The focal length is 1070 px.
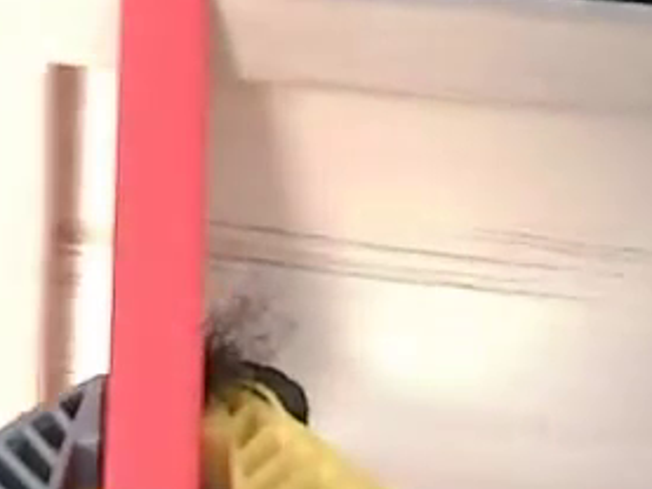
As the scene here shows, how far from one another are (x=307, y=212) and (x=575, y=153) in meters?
0.029

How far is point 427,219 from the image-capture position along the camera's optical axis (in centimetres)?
12.3

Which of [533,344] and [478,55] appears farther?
[533,344]

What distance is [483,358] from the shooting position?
0.134 m

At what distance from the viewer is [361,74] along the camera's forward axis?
0.109 metres

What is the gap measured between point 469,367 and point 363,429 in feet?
0.052

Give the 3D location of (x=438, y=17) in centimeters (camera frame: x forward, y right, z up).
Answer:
(10.6, 1.1, 2.2)

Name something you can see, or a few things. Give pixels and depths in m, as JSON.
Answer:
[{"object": "square wooden tray", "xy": [469, 50], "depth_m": 0.109}]

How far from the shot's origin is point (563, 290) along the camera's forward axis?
0.422 feet

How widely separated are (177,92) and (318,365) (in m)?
0.045

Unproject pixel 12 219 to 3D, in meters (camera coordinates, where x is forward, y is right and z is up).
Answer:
(0.115, -0.034, 0.003)

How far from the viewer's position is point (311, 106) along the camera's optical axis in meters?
0.114

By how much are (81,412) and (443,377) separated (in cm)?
4.6

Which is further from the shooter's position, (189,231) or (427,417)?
(427,417)

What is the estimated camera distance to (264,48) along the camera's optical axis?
0.353 feet

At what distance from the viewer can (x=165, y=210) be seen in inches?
4.01

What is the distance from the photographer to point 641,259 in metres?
0.127
